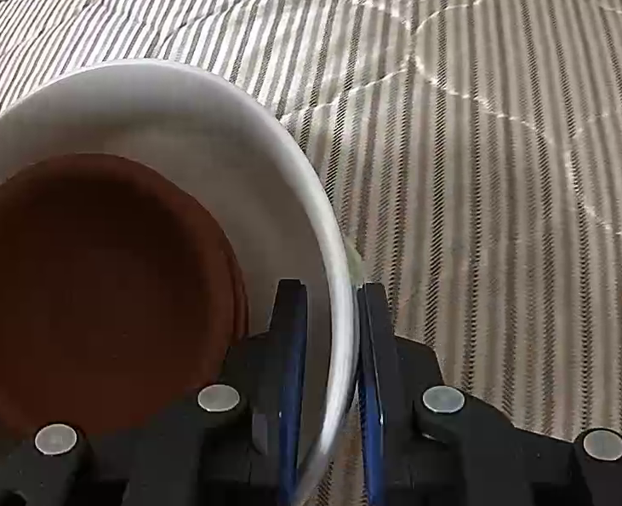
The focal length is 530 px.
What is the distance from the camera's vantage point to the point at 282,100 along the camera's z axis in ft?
0.840

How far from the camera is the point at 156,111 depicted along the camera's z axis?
4.94 inches

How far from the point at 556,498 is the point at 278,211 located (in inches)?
3.36

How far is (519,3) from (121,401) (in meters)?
0.274

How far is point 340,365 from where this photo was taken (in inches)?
3.46

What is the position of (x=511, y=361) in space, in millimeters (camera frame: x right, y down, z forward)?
(76, 44, 189)

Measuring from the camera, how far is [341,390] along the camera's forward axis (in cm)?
8.7

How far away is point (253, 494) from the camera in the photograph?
0.232ft

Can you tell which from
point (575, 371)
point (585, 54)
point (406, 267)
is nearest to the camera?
point (575, 371)

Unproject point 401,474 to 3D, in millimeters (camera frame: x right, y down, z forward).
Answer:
(13, 33, 71)

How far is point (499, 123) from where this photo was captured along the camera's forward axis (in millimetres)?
228

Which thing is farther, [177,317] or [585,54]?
[585,54]

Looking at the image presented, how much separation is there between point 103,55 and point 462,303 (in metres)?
0.259

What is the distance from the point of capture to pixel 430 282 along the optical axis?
0.680ft

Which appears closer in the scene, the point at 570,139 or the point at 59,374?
the point at 59,374

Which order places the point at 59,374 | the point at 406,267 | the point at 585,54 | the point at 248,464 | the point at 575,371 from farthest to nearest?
the point at 585,54, the point at 406,267, the point at 575,371, the point at 59,374, the point at 248,464

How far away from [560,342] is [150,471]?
0.168m

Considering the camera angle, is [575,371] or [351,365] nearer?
[351,365]

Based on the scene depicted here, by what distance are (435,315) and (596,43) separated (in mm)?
172

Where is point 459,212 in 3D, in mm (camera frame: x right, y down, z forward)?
(63, -16, 216)

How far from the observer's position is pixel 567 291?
19.4cm

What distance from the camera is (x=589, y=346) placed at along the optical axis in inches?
7.23

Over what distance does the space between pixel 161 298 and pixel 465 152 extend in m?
0.159
